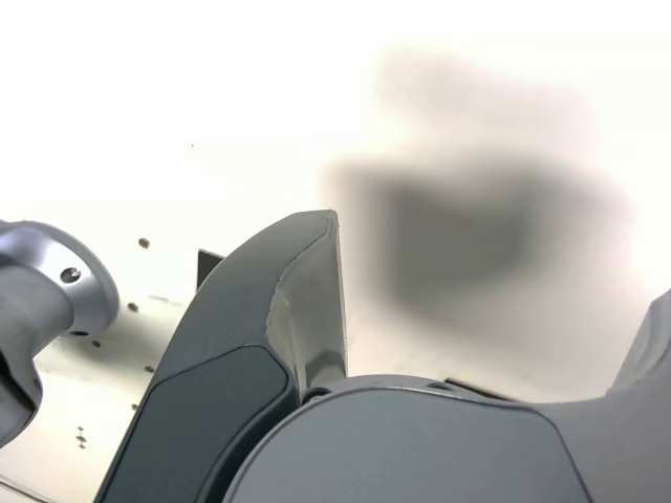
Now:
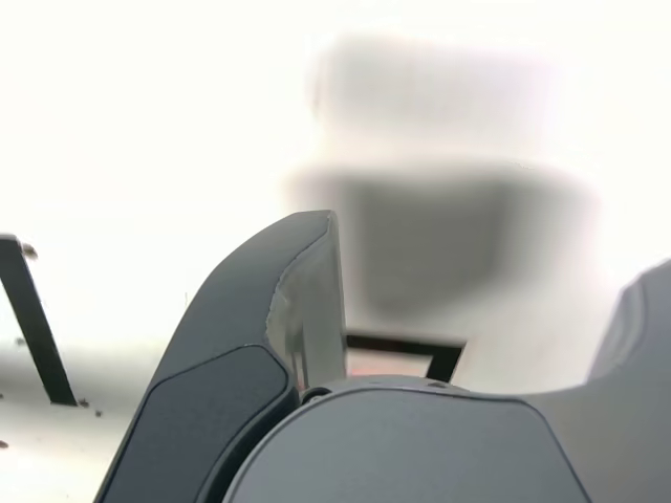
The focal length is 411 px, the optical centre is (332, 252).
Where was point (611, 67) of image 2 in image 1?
out of view
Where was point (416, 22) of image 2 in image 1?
[629, 177]
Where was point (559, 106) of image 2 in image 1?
out of view
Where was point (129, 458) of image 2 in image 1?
on the gripper
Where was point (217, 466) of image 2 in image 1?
on the gripper
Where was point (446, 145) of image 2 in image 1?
[617, 269]
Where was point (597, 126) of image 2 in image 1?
out of view
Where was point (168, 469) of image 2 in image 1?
on the gripper
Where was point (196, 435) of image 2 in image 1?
on the gripper
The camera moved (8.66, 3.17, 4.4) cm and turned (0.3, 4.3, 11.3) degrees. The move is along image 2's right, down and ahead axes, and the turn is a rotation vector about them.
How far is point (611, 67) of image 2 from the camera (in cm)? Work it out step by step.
Match in image 1: out of view, so can't triangulate
Estimated depth ≈ 17.1 cm
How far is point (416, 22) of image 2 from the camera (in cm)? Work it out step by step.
Match in image 1: (629, 177)
Lens distortion: small
Corrected for the turn = (629, 177) rotated by (-0.3, -4.3, -11.3) degrees = (565, 132)
Disparity in x = 565 - 416 = 149 px
Pixels from centre = 565 - 332 = 233 px
Depth = (focal length * move right - pixels from centre * move ahead) / disparity = (411 * 8.66 - 233 * 4.4) / 149 = (3559.26 - 1025.2) / 149 = 2534.06 / 149 = 17.0 cm
